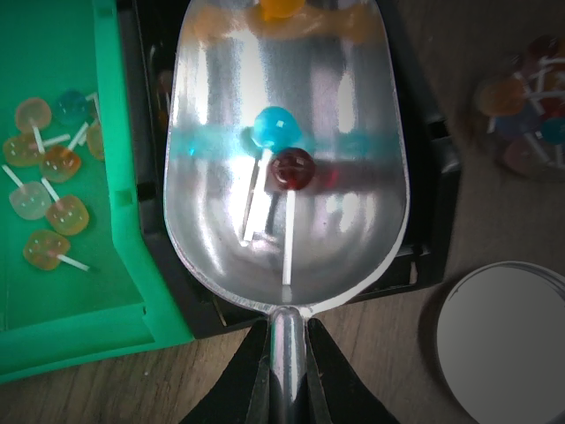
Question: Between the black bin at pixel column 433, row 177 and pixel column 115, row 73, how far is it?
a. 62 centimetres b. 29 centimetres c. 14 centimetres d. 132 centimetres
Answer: c. 14 centimetres

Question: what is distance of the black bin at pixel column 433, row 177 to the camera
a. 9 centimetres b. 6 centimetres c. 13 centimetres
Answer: c. 13 centimetres

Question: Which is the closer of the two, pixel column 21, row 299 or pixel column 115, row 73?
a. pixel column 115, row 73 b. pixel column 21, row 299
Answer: a. pixel column 115, row 73

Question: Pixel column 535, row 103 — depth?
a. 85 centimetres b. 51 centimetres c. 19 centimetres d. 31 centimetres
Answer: c. 19 centimetres

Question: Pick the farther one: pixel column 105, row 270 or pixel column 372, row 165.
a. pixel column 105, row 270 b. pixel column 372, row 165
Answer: a. pixel column 105, row 270

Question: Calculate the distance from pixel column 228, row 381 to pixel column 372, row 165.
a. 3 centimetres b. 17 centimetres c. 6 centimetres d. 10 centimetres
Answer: d. 10 centimetres

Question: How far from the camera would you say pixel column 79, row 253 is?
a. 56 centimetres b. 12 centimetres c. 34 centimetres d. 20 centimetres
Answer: d. 20 centimetres

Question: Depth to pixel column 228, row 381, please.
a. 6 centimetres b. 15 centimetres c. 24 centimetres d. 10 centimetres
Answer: a. 6 centimetres

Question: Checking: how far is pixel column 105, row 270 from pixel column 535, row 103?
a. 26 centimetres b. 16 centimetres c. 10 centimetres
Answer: a. 26 centimetres

